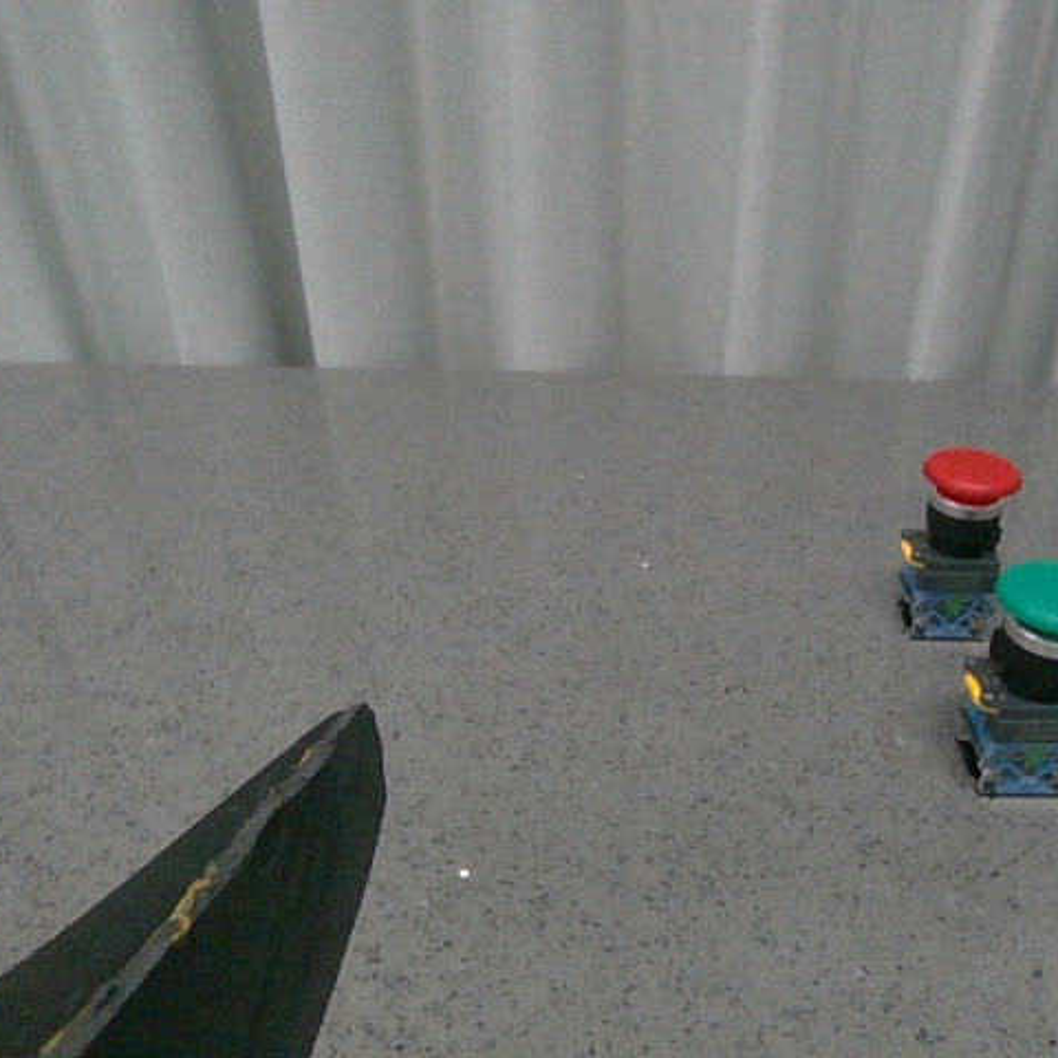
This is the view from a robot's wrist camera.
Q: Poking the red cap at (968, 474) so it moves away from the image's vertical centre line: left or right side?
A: Left
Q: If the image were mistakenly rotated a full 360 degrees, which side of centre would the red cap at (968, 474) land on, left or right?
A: Right
